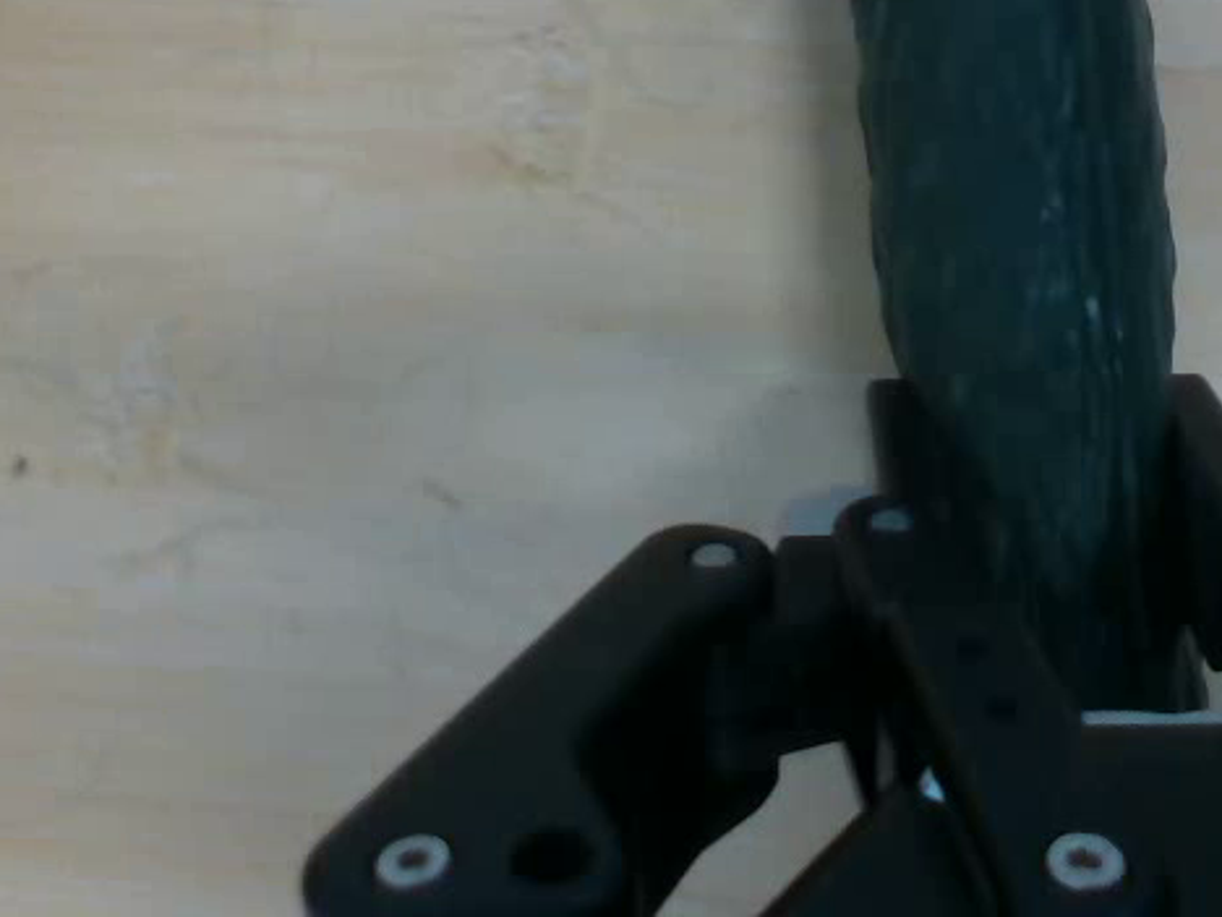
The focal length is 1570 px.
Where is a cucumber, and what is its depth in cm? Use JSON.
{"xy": [1011, 105], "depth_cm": 17.8}
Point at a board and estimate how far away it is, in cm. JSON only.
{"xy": [345, 184], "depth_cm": 23.3}
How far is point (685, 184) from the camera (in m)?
0.23
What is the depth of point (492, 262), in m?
0.23
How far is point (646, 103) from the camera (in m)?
0.23
